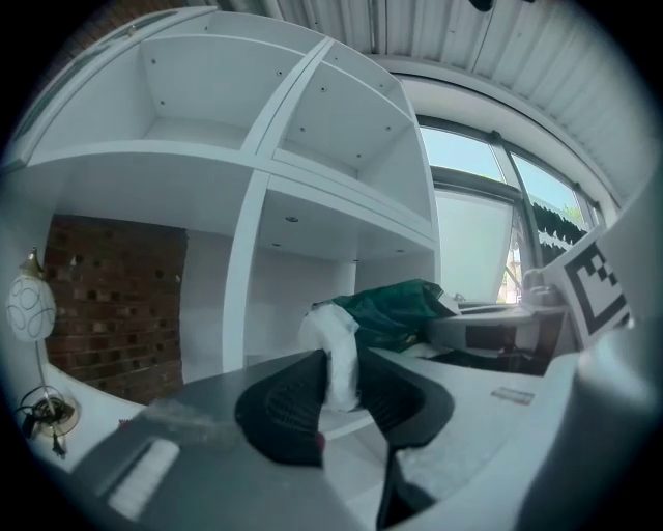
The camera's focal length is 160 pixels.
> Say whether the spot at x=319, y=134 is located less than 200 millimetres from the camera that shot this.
nope
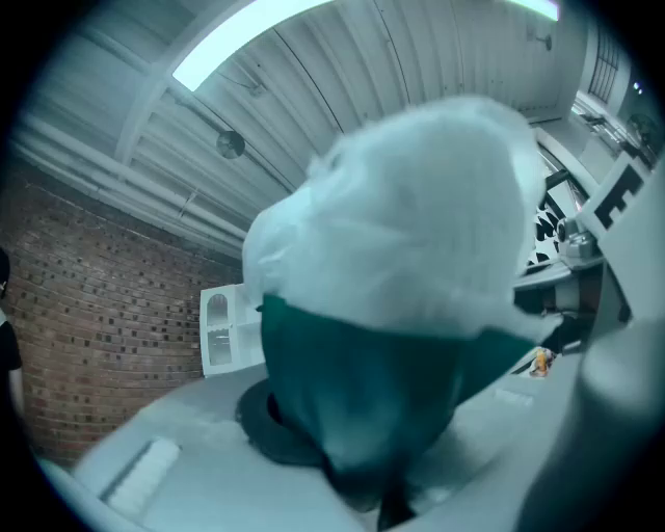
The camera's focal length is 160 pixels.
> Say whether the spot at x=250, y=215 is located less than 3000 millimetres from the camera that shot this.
yep
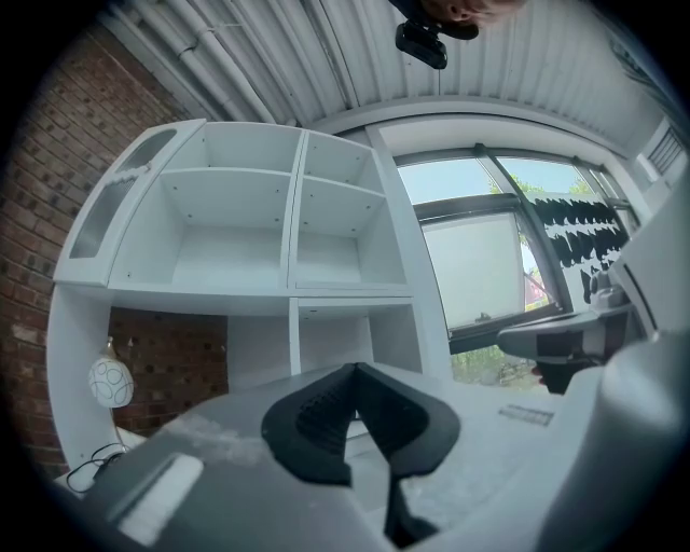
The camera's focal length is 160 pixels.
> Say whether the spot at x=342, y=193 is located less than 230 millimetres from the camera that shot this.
nope
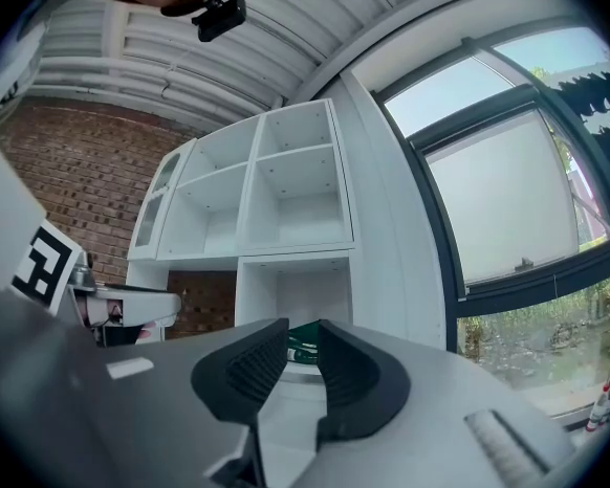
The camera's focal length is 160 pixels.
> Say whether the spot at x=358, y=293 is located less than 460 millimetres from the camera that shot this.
yep
